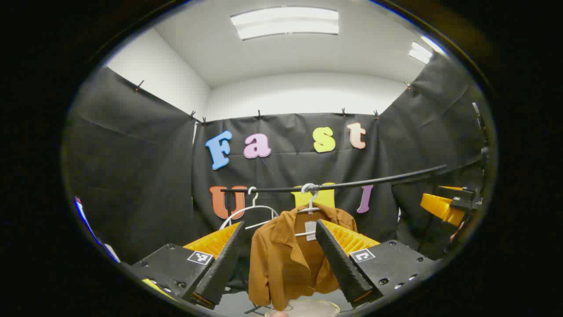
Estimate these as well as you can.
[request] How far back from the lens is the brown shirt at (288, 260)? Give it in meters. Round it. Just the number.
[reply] 0.34
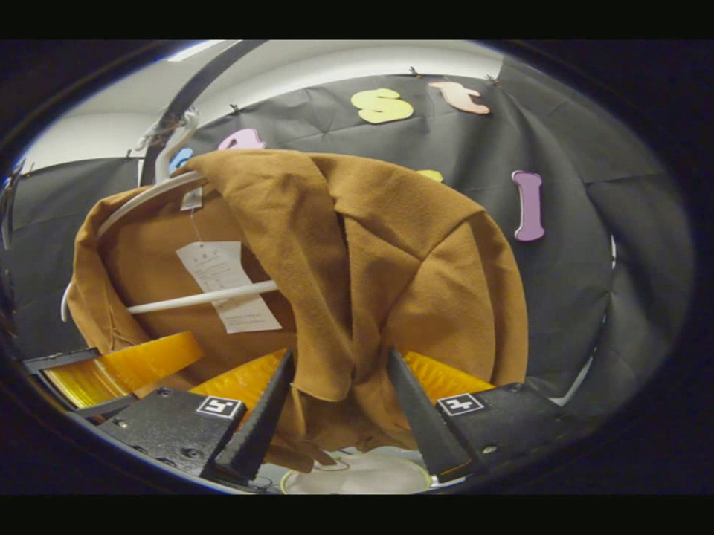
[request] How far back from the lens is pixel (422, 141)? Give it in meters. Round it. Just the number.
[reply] 0.57
